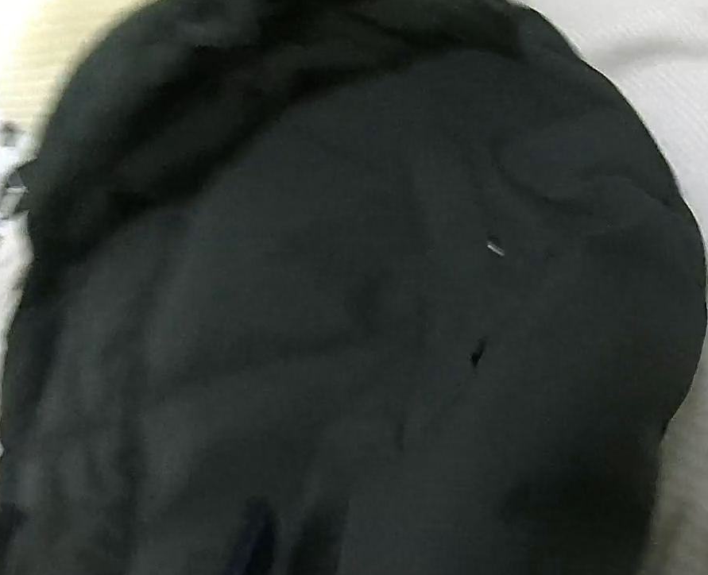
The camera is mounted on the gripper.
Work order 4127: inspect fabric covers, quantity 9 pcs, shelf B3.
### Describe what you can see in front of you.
A large, dark grey or black object with a rounded top and a soft, fabric-like look fills most of the view. It has a few folds, a tiny pale mark and a small black mark on its surface. Behind it are pale, whitish surfaces, with a yellowish tint at the upper left.

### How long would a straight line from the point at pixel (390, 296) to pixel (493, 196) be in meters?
0.050 m

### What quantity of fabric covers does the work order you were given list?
The work order lists 9 pcs.

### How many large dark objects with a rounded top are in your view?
There is one large dark object with a rounded top.

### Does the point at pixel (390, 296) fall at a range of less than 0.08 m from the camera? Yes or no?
no

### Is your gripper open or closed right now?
I can't tell; no gripper is clearly visible.

